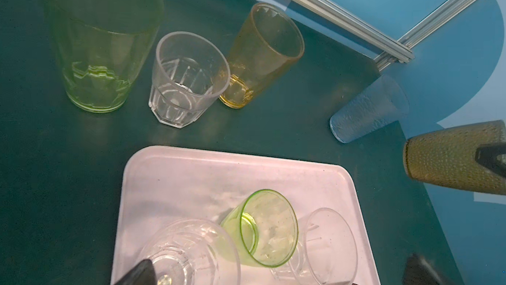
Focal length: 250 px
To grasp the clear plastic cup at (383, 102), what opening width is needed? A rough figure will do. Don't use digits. seventy-two millimetres
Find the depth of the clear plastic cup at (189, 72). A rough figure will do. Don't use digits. three hundred six millimetres
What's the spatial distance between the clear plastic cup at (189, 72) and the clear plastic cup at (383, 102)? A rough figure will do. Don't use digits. three hundred seventeen millimetres
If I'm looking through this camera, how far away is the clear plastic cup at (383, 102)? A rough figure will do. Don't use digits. four hundred twenty-six millimetres
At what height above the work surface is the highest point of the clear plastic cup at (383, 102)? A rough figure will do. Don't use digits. one hundred thirty-four millimetres
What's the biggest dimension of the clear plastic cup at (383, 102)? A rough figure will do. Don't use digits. one hundred forty-nine millimetres
